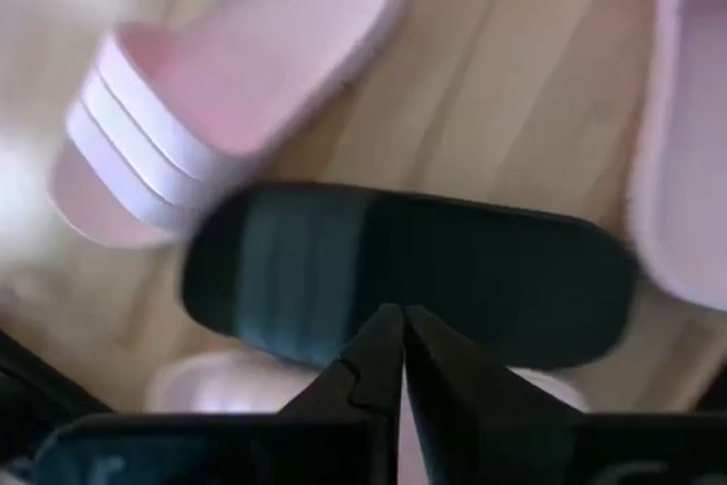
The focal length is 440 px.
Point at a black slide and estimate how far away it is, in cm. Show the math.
Pixel: (413, 275)
Edges: (186, 258), (630, 310)
Span in pixels = √((630 - 186)² + (310 - 258)²) = 447 px
Physical span ≈ 23.8 cm
Distance = focal length × physical span / span in pixels = 440 × 23.8 / 447 = 23.4 cm
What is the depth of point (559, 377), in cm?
24.3
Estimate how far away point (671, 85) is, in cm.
21.5
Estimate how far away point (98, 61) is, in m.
0.228
